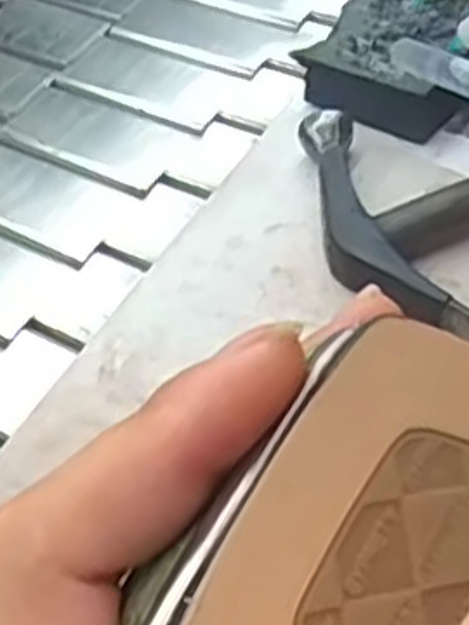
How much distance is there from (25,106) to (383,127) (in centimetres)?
26.2

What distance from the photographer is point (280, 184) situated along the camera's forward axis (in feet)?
1.684

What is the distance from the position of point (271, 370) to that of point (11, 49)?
2.045ft

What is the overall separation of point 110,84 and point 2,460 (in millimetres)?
333

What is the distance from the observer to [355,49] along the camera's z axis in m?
0.525

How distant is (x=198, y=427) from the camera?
0.135m

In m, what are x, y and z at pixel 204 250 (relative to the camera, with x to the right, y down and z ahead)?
(-0.015, -0.031, 0.488)

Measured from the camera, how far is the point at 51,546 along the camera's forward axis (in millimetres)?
129

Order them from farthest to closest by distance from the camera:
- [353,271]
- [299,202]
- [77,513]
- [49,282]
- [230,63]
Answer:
[230,63]
[49,282]
[299,202]
[353,271]
[77,513]

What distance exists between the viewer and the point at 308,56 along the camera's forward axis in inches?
20.47

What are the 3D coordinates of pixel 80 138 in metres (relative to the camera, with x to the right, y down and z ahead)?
(-0.101, -0.114, 0.641)

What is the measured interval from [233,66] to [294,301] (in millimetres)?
271

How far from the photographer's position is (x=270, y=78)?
653 mm

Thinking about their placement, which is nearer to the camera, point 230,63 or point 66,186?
point 66,186

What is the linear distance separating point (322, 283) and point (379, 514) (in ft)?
1.071

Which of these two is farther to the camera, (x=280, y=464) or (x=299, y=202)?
(x=299, y=202)

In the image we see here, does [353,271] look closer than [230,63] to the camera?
Yes

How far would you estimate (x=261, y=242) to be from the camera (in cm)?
48.2

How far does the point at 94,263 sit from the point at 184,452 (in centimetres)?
43.5

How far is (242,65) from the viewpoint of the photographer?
67.3 cm

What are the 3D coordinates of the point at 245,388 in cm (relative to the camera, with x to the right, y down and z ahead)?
(0.2, 1.0, 13.8)

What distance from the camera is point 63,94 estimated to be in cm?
66.4

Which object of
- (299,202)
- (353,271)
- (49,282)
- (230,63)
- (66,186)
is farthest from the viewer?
(230,63)
